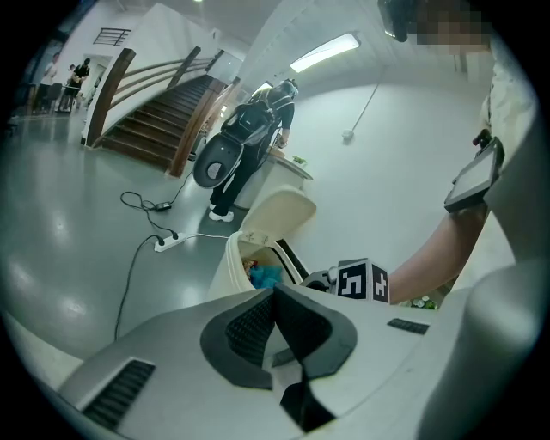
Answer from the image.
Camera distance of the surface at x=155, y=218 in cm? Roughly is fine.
73 cm
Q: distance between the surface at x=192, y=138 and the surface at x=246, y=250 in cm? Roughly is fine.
169 cm
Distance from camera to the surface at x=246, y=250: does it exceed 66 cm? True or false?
false
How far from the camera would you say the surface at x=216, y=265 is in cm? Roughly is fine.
76 cm
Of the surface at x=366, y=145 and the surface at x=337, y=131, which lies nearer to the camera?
the surface at x=366, y=145
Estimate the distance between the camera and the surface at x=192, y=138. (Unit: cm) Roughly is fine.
132 cm
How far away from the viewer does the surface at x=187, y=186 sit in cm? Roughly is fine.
140 cm
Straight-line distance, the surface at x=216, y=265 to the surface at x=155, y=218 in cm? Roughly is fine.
57 cm
